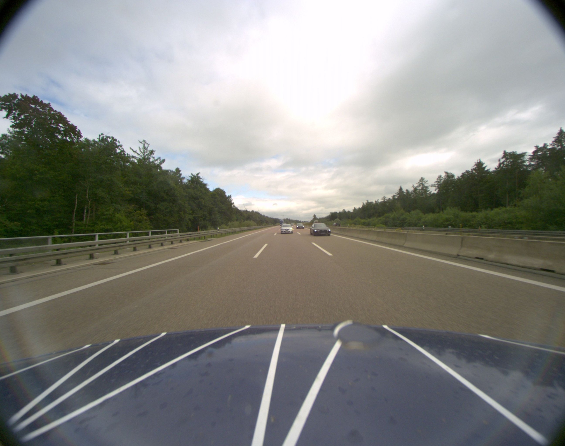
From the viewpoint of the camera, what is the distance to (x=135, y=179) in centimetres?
5341

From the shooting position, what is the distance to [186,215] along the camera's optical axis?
57762 millimetres

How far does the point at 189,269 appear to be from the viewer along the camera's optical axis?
764cm

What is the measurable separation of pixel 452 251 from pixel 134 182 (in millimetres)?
70642

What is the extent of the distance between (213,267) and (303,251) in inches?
216

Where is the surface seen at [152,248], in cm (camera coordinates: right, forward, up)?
(-929, 1405, -166)

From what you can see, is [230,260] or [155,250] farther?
[155,250]

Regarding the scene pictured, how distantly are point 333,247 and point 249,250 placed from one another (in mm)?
5370

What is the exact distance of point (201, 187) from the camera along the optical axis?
71.2 m

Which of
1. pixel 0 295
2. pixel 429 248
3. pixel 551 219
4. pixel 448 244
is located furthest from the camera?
pixel 551 219

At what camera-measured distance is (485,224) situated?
146ft

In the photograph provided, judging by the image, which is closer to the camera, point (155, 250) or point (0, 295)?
point (0, 295)

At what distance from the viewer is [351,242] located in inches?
622

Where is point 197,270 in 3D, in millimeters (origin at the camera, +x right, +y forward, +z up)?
(-3244, 7436, -1707)

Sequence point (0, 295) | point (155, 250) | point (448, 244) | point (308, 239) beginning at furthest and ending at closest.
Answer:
point (308, 239), point (155, 250), point (448, 244), point (0, 295)

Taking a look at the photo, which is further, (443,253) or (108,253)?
(108,253)

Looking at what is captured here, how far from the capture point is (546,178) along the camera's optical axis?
3320cm

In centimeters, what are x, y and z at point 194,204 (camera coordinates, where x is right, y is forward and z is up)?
(-3055, 6792, 724)

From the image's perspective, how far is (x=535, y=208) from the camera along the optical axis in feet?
107

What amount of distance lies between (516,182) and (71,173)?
410ft

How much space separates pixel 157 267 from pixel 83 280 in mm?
2333

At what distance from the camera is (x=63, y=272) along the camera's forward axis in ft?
24.0

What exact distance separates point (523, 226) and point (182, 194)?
75.8 metres
